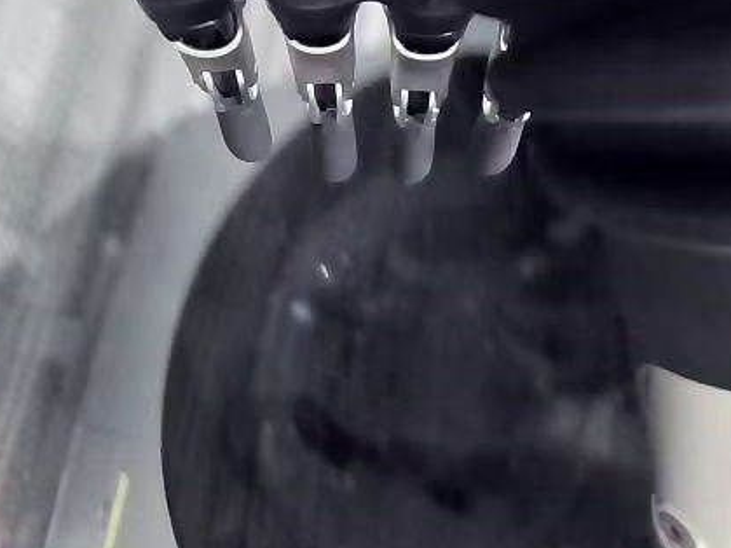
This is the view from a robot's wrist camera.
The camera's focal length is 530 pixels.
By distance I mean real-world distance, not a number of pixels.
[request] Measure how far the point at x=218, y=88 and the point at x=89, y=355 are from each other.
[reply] About 560 millimeters apart.
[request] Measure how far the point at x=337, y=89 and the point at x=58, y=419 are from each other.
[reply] About 584 millimeters apart.
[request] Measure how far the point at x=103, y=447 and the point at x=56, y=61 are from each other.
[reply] About 414 millimeters apart.
